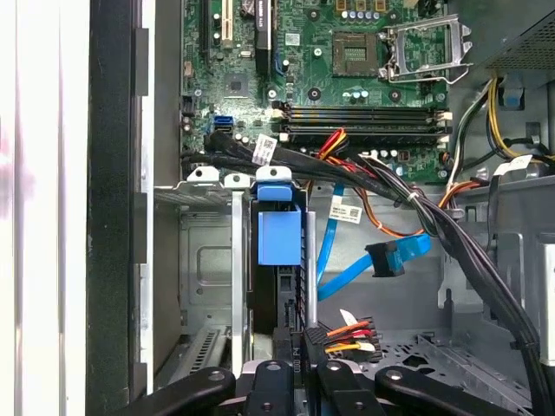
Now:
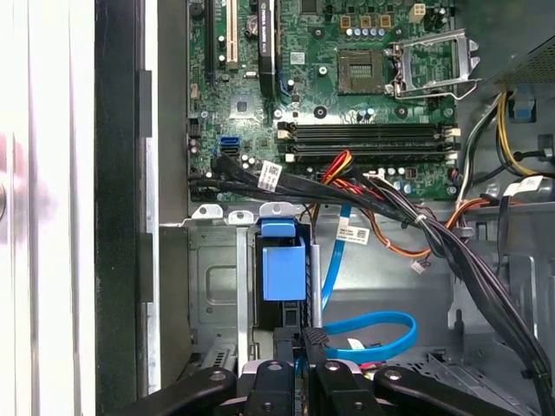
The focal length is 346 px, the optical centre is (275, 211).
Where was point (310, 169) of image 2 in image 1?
[303, 149]
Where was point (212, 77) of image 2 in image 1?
[207, 55]
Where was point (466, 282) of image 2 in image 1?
[457, 258]
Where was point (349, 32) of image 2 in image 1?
[344, 15]
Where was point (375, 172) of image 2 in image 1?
[368, 153]
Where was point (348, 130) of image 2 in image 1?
[341, 112]
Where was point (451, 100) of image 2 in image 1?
[443, 85]
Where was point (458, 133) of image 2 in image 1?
[449, 117]
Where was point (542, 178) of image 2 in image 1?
[531, 157]
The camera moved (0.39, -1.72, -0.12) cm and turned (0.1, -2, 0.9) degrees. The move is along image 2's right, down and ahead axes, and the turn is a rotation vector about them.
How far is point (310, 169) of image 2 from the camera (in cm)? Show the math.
Same point in image 1: (303, 149)
Lens distortion: small
Corrected for the turn = (303, 149) rotated by (-0.1, 2, -0.9) degrees = (314, 149)
Disparity in y = 149 - 169 = -20 px
Pixels from centre = 149 - 211 = -62 px
Depth = (focal length * move down - pixels from centre * move ahead) / disparity = (346 * (-1.72) - (-62) * (-0.12)) / (-20) = (-595.12 - 7.44) / (-20) = -602.56 / (-20) = 30.1 cm
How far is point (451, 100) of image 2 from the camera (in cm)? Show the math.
Same point in image 1: (443, 85)
Lens distortion: small
Corrected for the turn = (443, 85) rotated by (-0.1, 2, -0.9) degrees = (456, 81)
Disparity in y = 81 - 100 = -19 px
Pixels from centre = 81 - 211 = -130 px
Depth = (focal length * move down - pixels from centre * move ahead) / disparity = (346 * (-1.72) - (-130) * (-0.12)) / (-19) = (-595.12 - 15.6) / (-19) = -610.72 / (-19) = 32.1 cm
